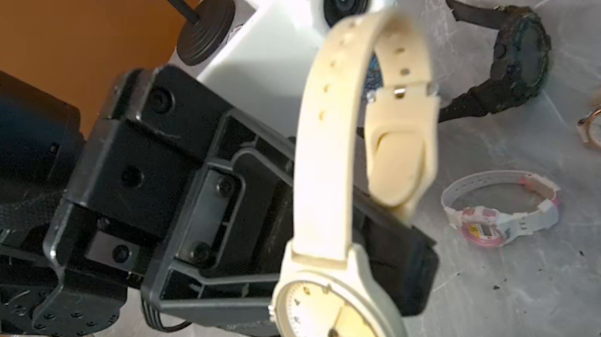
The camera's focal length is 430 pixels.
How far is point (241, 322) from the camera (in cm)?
13.6
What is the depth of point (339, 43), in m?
0.09
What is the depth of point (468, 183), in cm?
31.0
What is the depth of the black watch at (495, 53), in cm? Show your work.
True span: about 7.5 cm
Opposite edges: (492, 114), (499, 6)
Span in pixels = sqrt((499 - 492)^2 + (114 - 6)^2) = 108 px
Distance from the camera = focal length * true span / span in pixels = 430 * 7.5 / 108 = 29.9 cm
